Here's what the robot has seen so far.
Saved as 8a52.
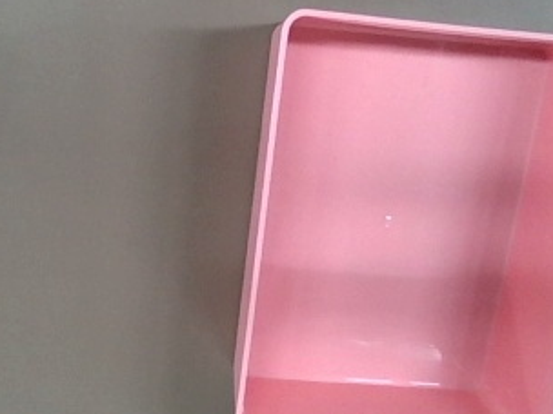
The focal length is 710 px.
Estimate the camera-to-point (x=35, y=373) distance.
Looking through the camera, point (x=35, y=373) is about 60 cm away.

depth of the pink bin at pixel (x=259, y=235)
The range from the camera to the pink bin at pixel (x=259, y=235) is 49 cm.

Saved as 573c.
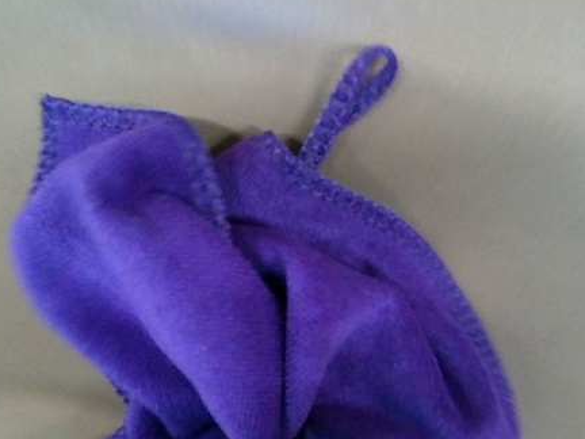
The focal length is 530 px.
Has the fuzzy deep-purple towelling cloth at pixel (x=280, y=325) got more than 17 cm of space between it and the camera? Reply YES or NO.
NO

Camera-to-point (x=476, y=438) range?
The range from the camera to point (x=476, y=438) is 15 cm.

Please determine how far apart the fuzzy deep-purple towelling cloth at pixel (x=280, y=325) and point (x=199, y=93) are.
The fuzzy deep-purple towelling cloth at pixel (x=280, y=325) and point (x=199, y=93) sit about 7 cm from each other.

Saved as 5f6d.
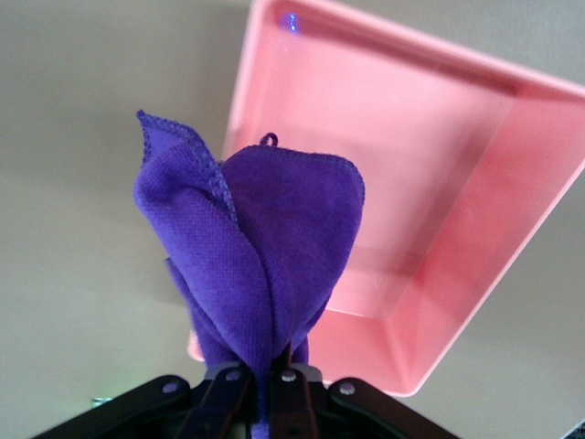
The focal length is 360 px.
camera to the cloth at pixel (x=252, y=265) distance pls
Relative to the camera, the cloth at pixel (x=252, y=265) sits at a depth of 13 cm.

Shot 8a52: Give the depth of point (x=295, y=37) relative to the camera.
From where the picture was taken, point (x=295, y=37) is about 55 cm away.

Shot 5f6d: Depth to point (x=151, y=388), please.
The depth of point (x=151, y=388) is 11 cm.

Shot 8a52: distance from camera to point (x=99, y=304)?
The estimated depth of point (x=99, y=304) from the camera is 59 cm.

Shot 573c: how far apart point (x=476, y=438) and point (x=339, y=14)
Measured in 3D, the distance from point (x=476, y=438) to point (x=339, y=14) is 12 cm.

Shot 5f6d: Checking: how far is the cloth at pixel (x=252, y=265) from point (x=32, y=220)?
From the cloth at pixel (x=252, y=265) to point (x=32, y=220) it is 37 cm.

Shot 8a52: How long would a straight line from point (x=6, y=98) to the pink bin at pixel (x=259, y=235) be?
A straight line from point (x=6, y=98) to the pink bin at pixel (x=259, y=235) would be 23 cm long.

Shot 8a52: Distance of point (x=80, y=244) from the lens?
The camera is separated from point (x=80, y=244) by 57 cm.

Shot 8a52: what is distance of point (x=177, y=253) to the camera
The depth of point (x=177, y=253) is 58 cm.

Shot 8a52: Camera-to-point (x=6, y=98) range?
Point (x=6, y=98) sits 53 cm from the camera.

